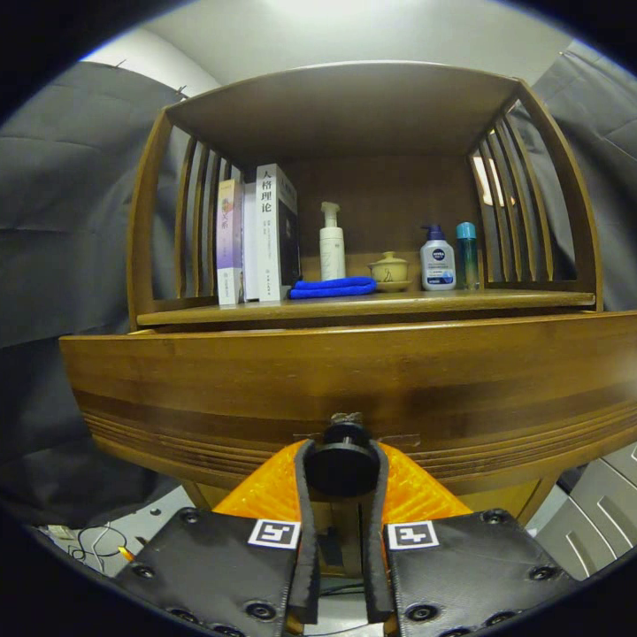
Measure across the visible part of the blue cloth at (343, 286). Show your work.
Actual span: about 13.6 cm
Edges: (290, 291), (375, 284)
Span in pixels = sqrt((375 - 290)^2 + (291 - 284)^2) = 85 px
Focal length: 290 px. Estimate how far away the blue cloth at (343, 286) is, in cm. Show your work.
Distance = focal length * actual span / span in pixels = 290 * 13.6 / 85 = 46.4 cm
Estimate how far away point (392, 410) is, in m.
0.160
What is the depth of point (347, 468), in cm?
12.2
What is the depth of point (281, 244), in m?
0.450
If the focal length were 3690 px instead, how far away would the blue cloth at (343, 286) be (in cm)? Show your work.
Distance = focal length * actual span / span in pixels = 3690 * 13.6 / 85 = 590.4 cm
